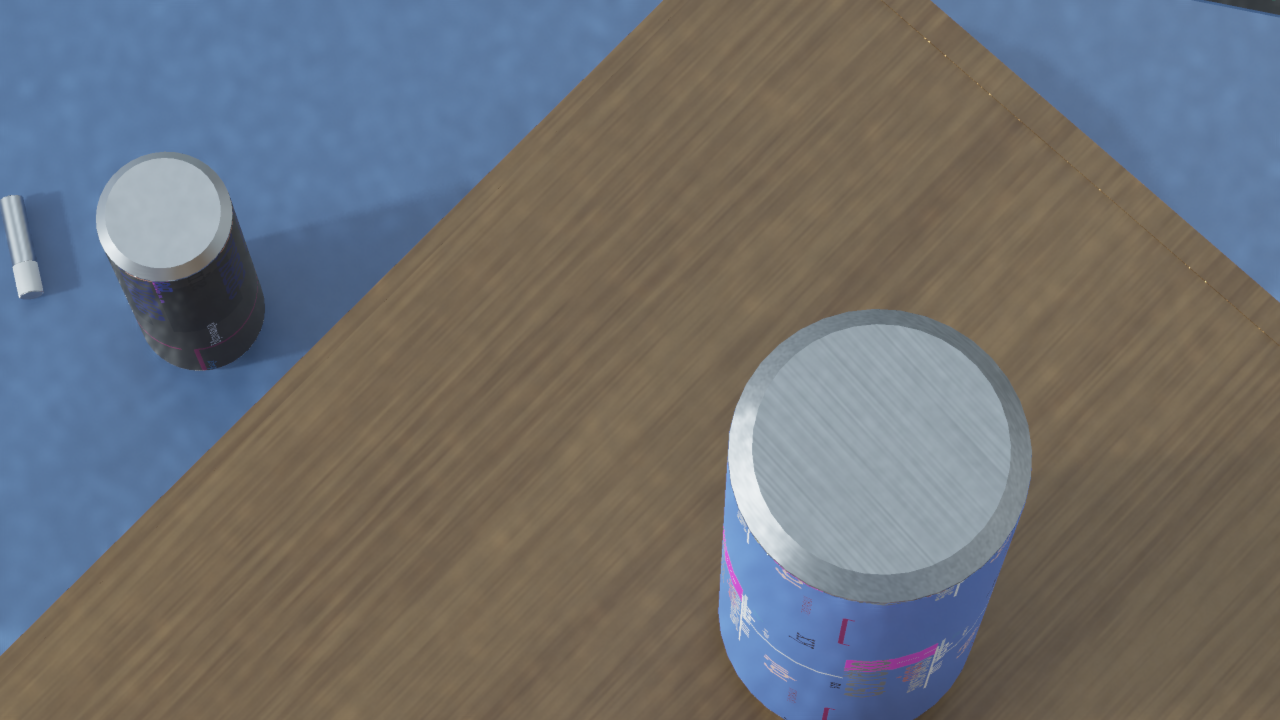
Query: the camera and the can at (181, 260) more than 3 feet apart? (Y/N)
Result: Y
Query: Which object has the greater depth, the battery at (21, 247) or point (903, 268)?
Result: the battery at (21, 247)
Query: Of point (317, 473) and point (195, 346), which lies nearer to the camera?
Result: point (317, 473)
Query: Please compare point (1041, 17) and point (1019, 702) and say which is nearer to the camera.
Result: point (1019, 702)
Query: Has point (213, 173) got more than 3.1 feet of space between it and the camera? (Y/N)
Result: Y
